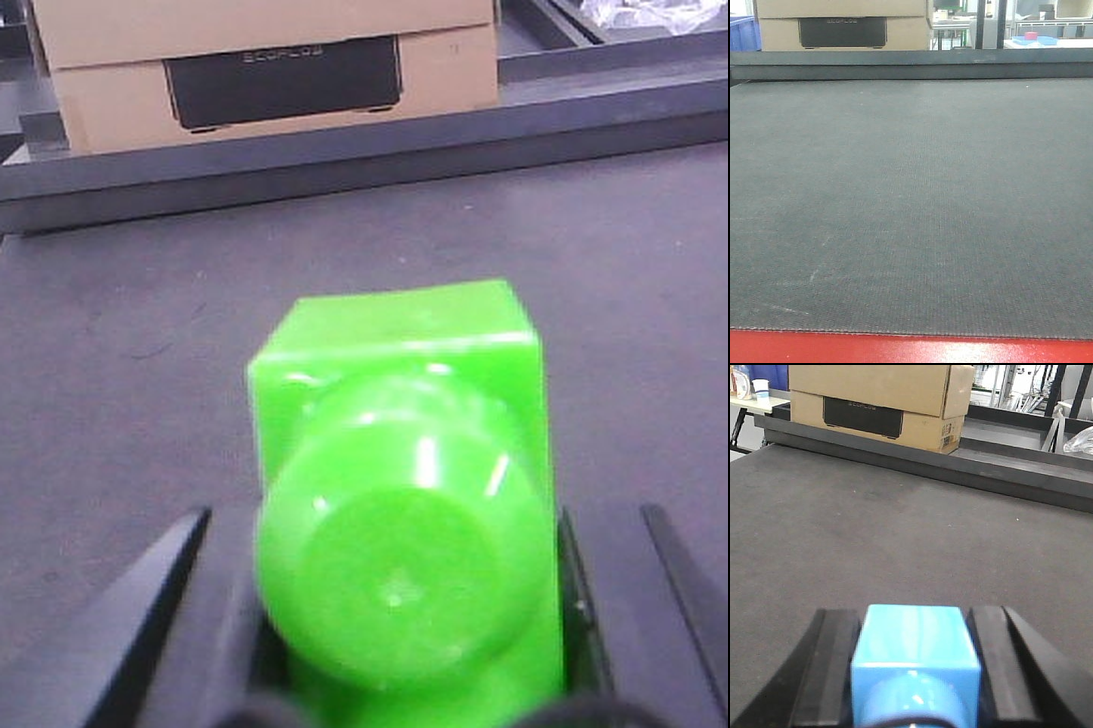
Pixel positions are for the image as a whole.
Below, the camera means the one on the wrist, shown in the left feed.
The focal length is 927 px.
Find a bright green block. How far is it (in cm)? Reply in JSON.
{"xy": [404, 460], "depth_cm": 8.6}
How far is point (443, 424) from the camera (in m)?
0.090
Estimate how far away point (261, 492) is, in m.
0.649
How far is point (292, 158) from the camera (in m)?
1.032
